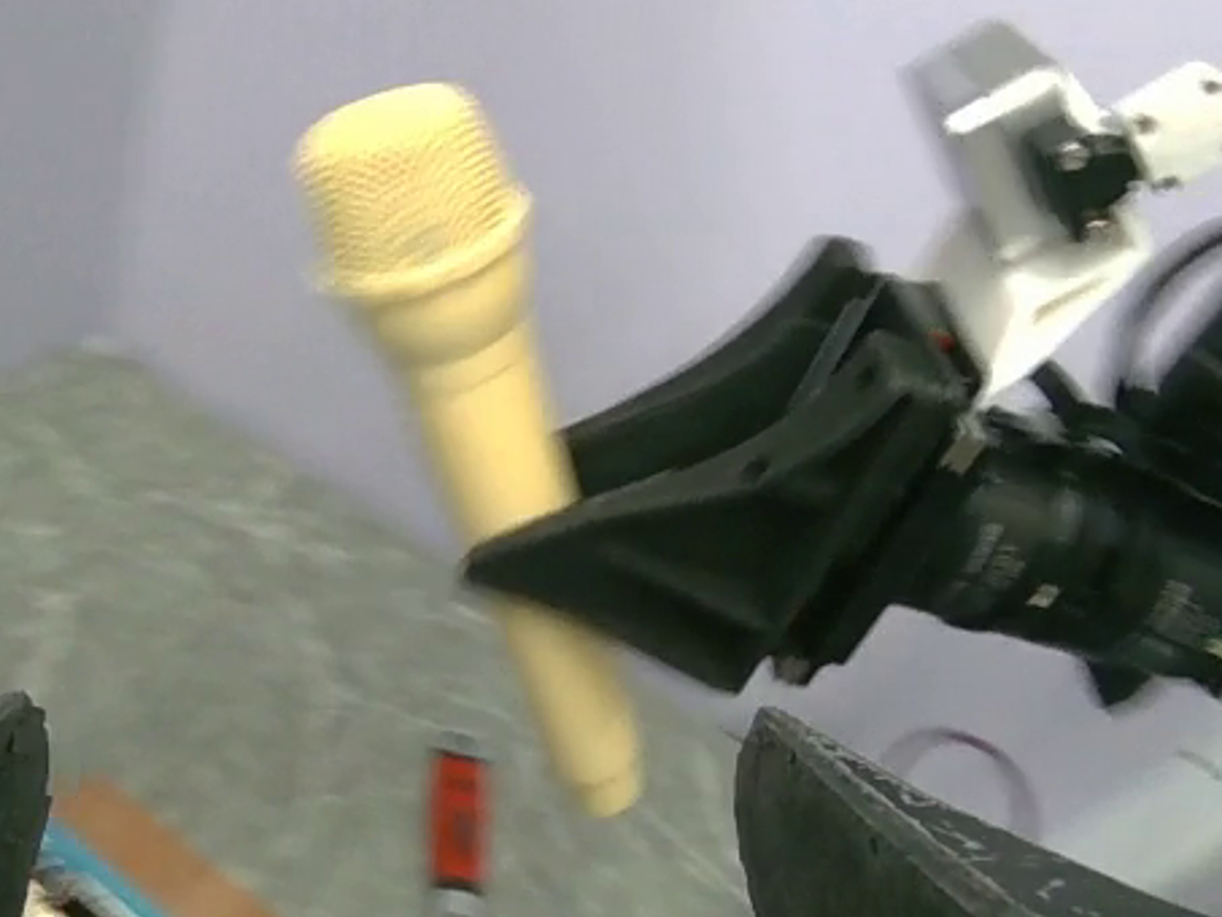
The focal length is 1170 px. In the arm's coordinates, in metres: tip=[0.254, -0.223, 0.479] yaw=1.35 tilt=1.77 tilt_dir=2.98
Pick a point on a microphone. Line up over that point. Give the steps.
Microphone: at (414, 195)
Going straight down, the gripper lands: below the picture
Offset right in the picture ~ -0.004 m
Offset up in the picture ~ 0.152 m
Picture right, in the arm's axes = (cos(yaw), sin(yaw)) = (cos(1.35), sin(1.35)) = (0.219, 0.976)
Picture up, in the arm's axes = (-sin(yaw), cos(yaw)) = (-0.976, 0.219)
Move = offset right * picture right + offset up * picture up = -0.004 * (0.219, 0.976) + 0.152 * (-0.976, 0.219) = (-0.149, 0.029) m
Target = tip + move = (0.254, -0.223) + (-0.149, 0.029) = (0.105, -0.194) m
Length of the move = sqrt((-0.149)**2 + 0.029**2) = 0.152 m
Lined up before the move (within 0.02 m)? 0.152 >= 0.02, so no
